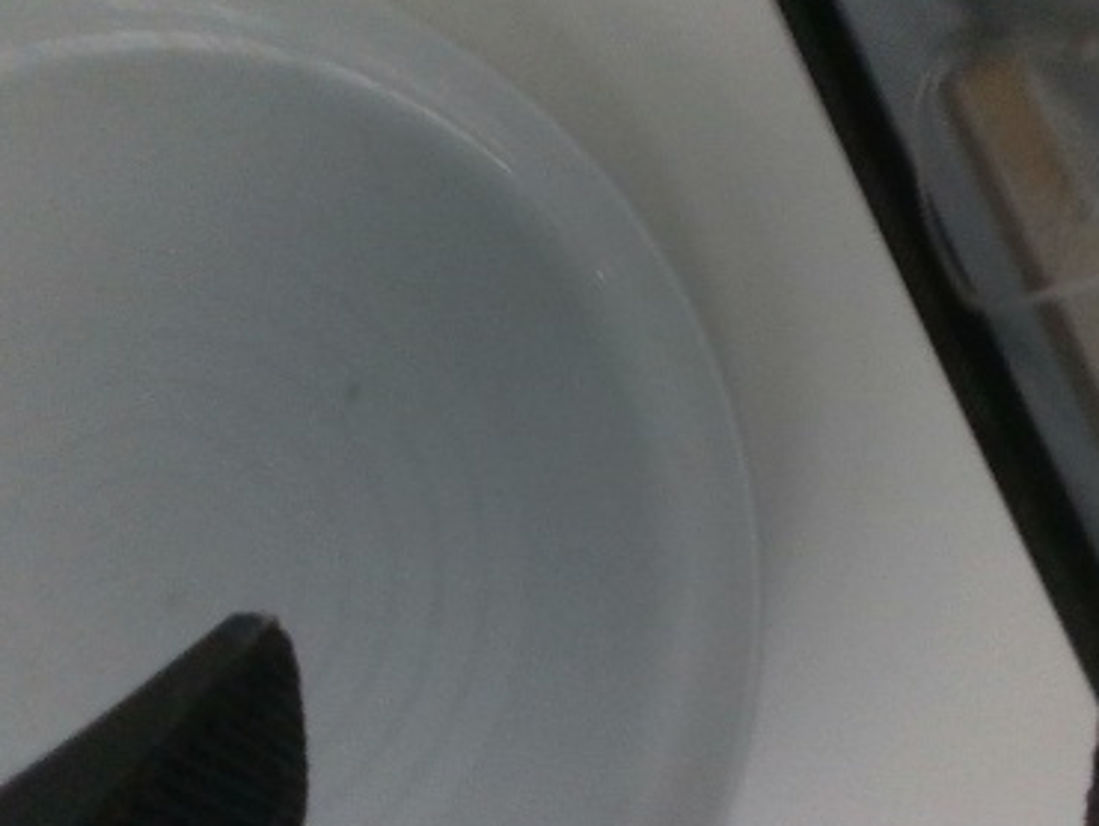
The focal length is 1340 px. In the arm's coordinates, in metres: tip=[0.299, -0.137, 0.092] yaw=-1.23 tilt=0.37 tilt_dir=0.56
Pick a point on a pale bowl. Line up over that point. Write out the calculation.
Pale bowl: pixel (126, 417)
Going straight down, the gripper lands at: (720, 564)
Error right in the picture ≈ -0.090 m
Error up in the picture ≈ 0.020 m
Picture right, in the arm's axes = (cos(yaw), sin(yaw)) = (cos(-1.23), sin(-1.23)) = (0.334, -0.942)
Picture up, in the arm's axes = (-sin(yaw), cos(yaw)) = (0.942, 0.334)
Move = error right · picture right + error up · picture up = -0.090 · (0.334, -0.942) + 0.020 · (0.942, 0.334) = (-0.011, 0.091) m
Target = tip + move = (0.299, -0.137) + (-0.011, 0.091) = (0.288, -0.046) m
Length of the move = √((-0.011)² + 0.091²) = 0.092 m
Lined up already (within 0.02 m)? 0.092 ≥ 0.02, so no
